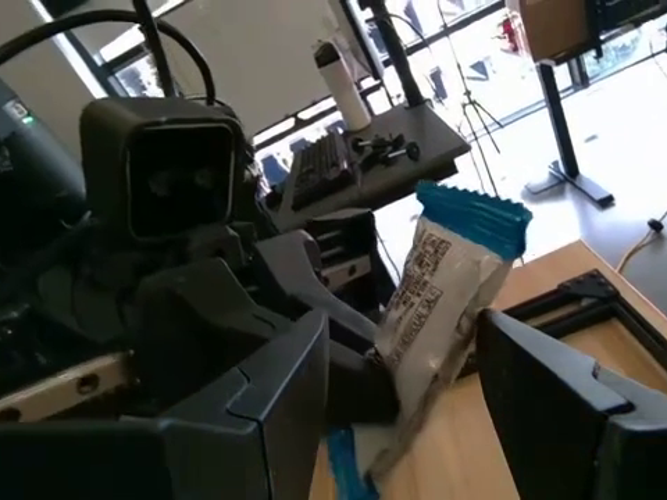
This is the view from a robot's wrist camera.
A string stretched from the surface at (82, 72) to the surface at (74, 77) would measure 83 millimeters.
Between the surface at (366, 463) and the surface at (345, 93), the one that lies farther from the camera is the surface at (345, 93).
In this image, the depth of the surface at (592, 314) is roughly 568 millimeters.
